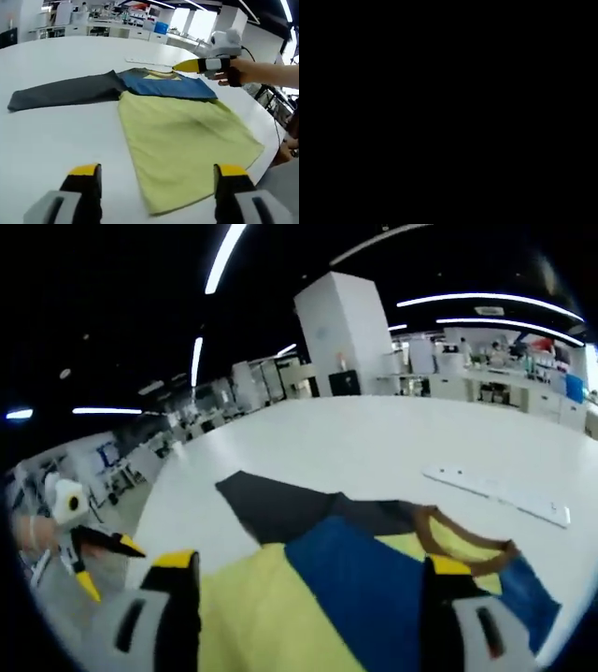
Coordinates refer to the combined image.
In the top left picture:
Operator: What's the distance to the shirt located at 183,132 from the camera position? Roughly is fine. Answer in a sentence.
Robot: The distance from the camera to the shirt located at 183,132 is 0.27 meters.
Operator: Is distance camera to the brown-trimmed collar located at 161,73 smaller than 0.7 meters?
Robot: Yes.
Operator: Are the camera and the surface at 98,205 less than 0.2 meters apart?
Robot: Yes.
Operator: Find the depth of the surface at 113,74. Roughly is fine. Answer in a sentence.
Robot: The distance from the camera to the surface at 113,74 comes out to 0.39 meters.
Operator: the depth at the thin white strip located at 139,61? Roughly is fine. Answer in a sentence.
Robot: Along the camera's viewing axis, the thin white strip located at 139,61 is 0.55 meters out.
